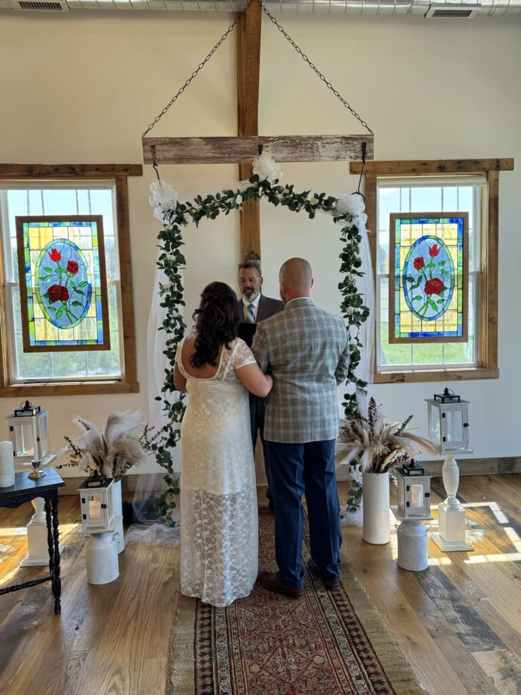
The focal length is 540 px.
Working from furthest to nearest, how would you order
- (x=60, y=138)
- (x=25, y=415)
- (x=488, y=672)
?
(x=60, y=138), (x=25, y=415), (x=488, y=672)

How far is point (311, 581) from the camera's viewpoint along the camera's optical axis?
294 centimetres

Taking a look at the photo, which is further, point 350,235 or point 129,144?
point 129,144

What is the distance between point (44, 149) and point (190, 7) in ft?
5.09

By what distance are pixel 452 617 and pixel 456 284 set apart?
115 inches

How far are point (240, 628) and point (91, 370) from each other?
2.70 m

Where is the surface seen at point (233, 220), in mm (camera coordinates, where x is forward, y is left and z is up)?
(4430, 225, 1036)

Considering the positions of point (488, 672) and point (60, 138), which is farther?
point (60, 138)

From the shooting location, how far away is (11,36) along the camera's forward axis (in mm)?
4184

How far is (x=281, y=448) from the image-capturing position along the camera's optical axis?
2680 mm

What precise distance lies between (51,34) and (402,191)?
3071 mm

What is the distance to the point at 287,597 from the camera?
279cm

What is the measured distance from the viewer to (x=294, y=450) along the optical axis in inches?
105

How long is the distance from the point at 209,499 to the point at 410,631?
3.61 feet

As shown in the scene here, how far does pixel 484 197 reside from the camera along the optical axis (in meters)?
4.62

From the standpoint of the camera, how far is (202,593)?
274 cm

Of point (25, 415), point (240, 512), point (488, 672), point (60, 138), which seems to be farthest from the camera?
point (60, 138)

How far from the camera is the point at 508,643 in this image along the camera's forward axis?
2.39 meters

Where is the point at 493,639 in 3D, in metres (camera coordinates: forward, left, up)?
(2.42, -1.04, -1.31)

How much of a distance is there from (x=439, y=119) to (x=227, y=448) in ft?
11.4

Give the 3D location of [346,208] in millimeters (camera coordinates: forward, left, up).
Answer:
(3533, -565, 906)

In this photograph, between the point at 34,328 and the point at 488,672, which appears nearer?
the point at 488,672

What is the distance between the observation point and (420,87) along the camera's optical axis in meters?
4.47
